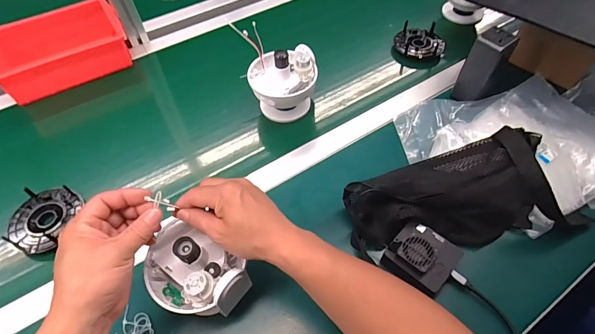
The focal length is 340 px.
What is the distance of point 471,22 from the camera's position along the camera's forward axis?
77.8 cm

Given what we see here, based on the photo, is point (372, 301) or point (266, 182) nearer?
point (372, 301)

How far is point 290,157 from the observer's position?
1.899ft

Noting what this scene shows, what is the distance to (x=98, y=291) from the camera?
0.301 metres

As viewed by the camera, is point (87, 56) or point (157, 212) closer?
point (157, 212)

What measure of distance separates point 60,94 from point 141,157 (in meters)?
0.322

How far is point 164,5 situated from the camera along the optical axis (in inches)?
43.01

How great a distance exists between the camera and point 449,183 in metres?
0.429

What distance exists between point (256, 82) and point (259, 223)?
311 mm

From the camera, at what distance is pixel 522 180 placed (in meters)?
0.438

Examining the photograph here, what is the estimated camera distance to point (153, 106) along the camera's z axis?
34.31 inches

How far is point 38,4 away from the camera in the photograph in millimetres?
1009

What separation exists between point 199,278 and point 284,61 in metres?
0.359

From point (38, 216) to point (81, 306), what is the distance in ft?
0.965

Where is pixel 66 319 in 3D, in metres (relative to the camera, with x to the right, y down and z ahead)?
(-0.193, 0.128, 0.287)

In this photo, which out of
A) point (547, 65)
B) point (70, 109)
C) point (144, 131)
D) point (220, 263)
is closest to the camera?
point (220, 263)

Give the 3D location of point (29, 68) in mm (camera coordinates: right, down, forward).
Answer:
(-488, -180, 624)

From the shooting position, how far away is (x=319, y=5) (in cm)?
83.0

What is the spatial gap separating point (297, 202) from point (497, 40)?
1.287 feet

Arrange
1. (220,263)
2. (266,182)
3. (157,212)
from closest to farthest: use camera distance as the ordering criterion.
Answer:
(157,212), (220,263), (266,182)

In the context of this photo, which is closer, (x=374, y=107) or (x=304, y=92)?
(x=304, y=92)

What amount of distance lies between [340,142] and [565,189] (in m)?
0.332

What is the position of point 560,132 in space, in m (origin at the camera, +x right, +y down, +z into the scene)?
(0.409, -0.054, 0.533)
